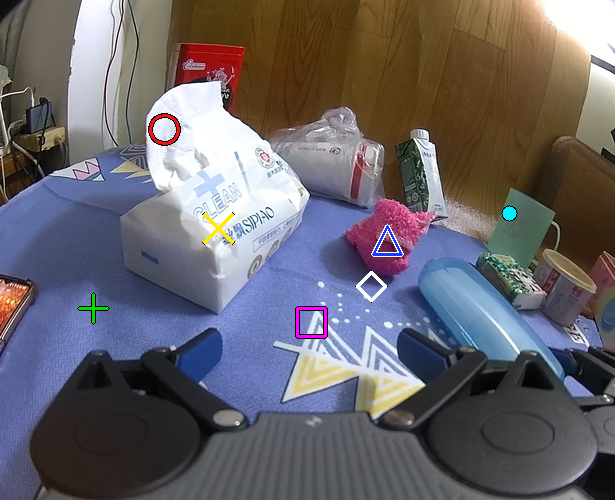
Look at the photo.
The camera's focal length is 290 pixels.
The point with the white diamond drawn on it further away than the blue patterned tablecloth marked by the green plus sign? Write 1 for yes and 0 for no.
1

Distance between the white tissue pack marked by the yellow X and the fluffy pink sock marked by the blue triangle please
0.126 meters

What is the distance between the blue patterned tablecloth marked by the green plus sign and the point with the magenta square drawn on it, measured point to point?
0.143 meters

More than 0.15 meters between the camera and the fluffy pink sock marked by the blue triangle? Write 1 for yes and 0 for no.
1

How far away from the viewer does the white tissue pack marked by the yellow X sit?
0.152 meters

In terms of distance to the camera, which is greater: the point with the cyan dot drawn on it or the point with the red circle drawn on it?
the point with the cyan dot drawn on it

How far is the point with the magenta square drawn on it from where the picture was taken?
0.177 meters

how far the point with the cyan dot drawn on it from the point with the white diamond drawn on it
0.262 meters

